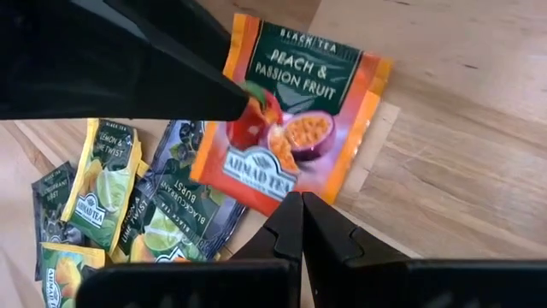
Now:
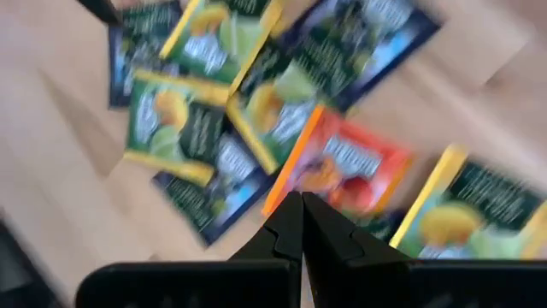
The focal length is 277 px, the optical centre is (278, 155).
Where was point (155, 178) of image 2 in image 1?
out of view
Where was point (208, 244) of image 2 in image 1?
out of view
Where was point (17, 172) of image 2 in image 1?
out of view
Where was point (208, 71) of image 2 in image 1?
[95, 230]
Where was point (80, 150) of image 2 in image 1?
out of view
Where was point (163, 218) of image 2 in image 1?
out of view
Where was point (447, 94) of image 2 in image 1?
hidden
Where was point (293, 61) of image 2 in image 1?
[159, 204]
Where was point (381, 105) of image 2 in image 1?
hidden
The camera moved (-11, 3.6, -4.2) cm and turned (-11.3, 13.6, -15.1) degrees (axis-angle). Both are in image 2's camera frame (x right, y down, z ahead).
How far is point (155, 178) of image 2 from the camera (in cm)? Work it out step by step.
In image 1: out of view, so can't triangulate
Depth ≈ 20.4 cm
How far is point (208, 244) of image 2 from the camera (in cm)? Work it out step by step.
In image 1: out of view, so can't triangulate
Depth ≈ 19.4 cm
